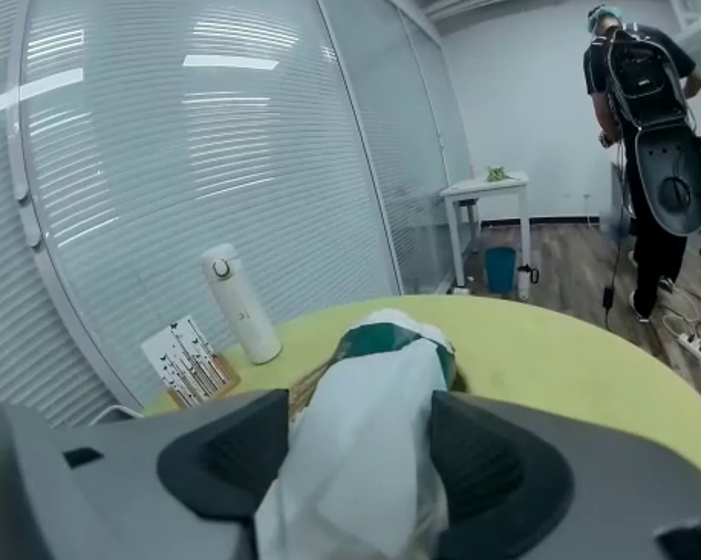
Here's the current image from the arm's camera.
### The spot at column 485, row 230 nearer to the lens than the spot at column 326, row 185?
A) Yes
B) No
B

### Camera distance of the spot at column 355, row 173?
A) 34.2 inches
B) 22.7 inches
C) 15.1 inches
A

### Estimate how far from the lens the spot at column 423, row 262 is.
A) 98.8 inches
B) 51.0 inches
B

